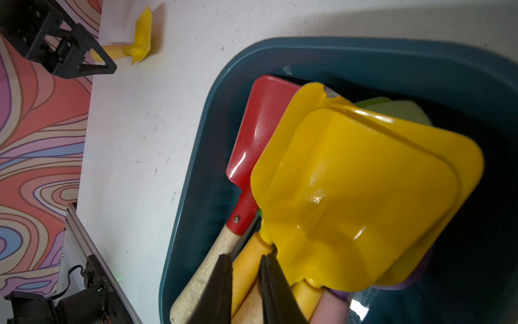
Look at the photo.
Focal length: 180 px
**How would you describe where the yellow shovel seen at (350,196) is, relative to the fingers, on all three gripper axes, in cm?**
right: 5.2 cm / up: 3.0 cm / forward: 1.5 cm

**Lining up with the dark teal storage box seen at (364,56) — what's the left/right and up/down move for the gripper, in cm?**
right: 5.4 cm / up: 9.1 cm

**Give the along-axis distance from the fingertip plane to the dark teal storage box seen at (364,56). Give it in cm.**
about 3.6 cm

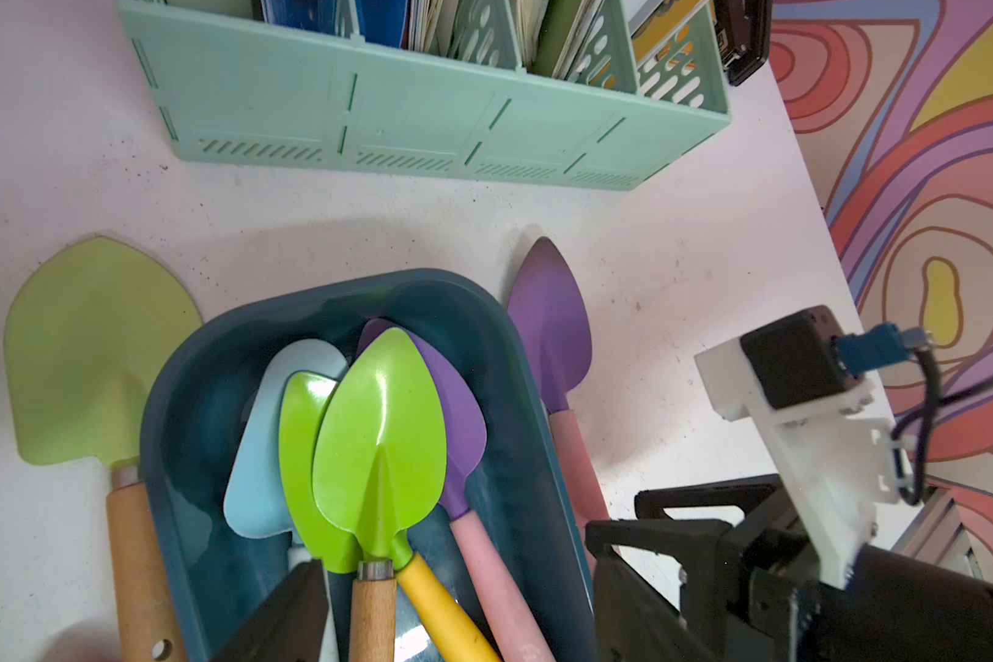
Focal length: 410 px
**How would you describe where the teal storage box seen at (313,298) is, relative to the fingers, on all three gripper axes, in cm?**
left: 6.1 cm / up: 2.9 cm / forward: 10.5 cm

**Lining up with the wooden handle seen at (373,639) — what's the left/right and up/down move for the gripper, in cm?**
left: 3.9 cm / down: 11.4 cm

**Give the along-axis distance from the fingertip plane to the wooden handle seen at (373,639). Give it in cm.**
about 5.5 cm

